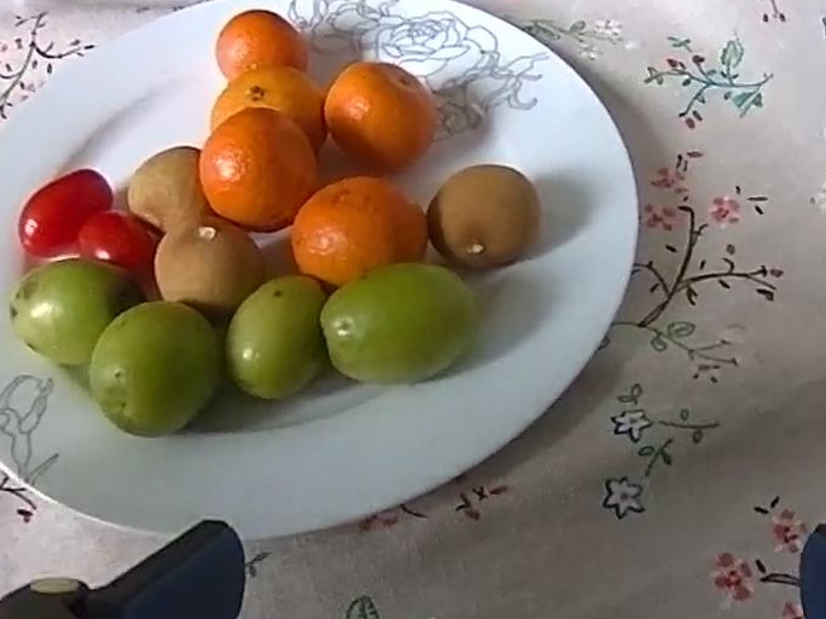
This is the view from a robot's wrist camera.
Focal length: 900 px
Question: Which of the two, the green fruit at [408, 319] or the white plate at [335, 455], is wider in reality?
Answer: white plate

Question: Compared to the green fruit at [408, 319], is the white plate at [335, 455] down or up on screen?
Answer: down

